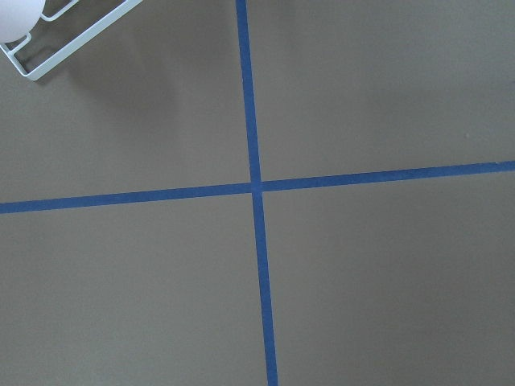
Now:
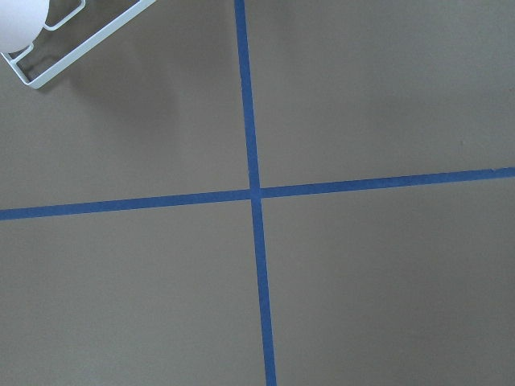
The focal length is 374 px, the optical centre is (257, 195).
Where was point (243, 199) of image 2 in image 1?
[244, 193]
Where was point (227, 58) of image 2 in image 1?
[227, 49]
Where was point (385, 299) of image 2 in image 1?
[387, 293]
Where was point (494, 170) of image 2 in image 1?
[497, 163]
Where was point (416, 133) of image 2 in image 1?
[419, 126]
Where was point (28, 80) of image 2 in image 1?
[26, 71]
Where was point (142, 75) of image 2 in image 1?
[142, 66]
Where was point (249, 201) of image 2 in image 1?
[249, 195]
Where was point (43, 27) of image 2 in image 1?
[41, 17]
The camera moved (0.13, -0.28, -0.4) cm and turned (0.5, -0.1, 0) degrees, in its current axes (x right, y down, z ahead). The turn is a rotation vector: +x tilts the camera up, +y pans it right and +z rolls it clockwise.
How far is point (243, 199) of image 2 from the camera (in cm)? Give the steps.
In image 1: (244, 193)
Lens distortion: small
With the camera's turn undone = (244, 193) rotated by (-0.5, 0.1, 0) degrees = (245, 196)
Parallax in y = 196 - 199 = -3 px, too small to triangulate
Depth ≈ 36.7 cm
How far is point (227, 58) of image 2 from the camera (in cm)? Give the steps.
In image 1: (227, 49)
Lens distortion: small
With the camera's turn undone = (227, 49) rotated by (-0.5, 0.1, 0) degrees = (228, 53)
Parallax in y = 53 - 58 = -5 px, too small to triangulate
Depth ≈ 36.9 cm
